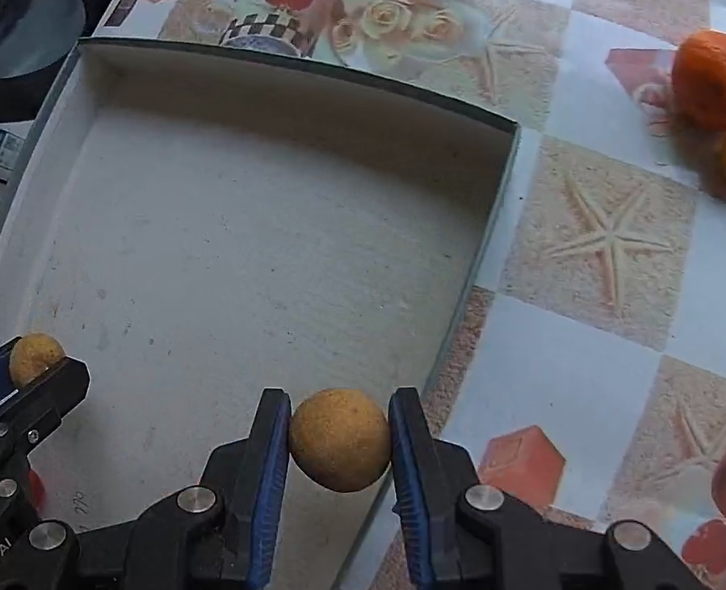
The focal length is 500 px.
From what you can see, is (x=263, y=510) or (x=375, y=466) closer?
(x=263, y=510)

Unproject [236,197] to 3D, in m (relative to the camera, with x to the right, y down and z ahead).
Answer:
(-0.051, -0.040, 0.195)

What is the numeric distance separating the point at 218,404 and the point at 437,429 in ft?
0.274

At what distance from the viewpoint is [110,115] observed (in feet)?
0.723

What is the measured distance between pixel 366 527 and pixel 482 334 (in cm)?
7.9

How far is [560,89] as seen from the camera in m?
0.173

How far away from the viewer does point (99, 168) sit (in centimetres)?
21.7

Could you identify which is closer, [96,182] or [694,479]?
[694,479]

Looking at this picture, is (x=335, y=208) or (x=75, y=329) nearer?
(x=335, y=208)

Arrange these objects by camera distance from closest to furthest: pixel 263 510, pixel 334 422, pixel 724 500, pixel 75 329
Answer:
pixel 263 510 < pixel 334 422 < pixel 724 500 < pixel 75 329

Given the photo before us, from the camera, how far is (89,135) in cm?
21.9

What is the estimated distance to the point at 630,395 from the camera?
155 mm

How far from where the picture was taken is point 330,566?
16.7 centimetres

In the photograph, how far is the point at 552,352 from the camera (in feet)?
0.537

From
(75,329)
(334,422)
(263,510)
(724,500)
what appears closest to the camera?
(263,510)

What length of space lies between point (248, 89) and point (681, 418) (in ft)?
0.707

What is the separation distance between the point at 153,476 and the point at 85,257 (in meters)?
0.108

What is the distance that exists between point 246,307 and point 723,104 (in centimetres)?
19.6

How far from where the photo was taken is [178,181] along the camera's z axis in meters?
0.203

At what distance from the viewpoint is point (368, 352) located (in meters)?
0.175

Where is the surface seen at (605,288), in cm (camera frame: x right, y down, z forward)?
(8.6, -0.2, 16.2)

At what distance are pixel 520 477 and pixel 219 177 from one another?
16.6 cm

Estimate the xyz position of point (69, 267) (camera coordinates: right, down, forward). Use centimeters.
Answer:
(-14.3, -1.3, 21.2)
